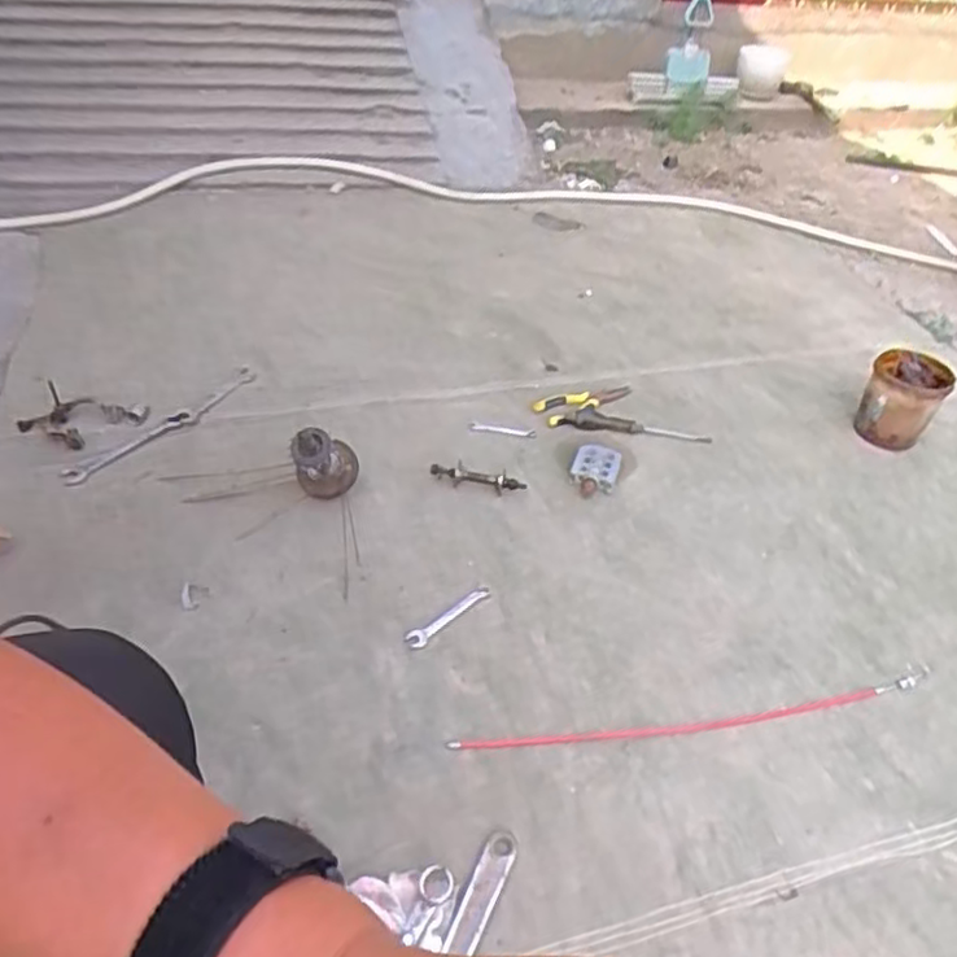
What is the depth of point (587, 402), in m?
1.348
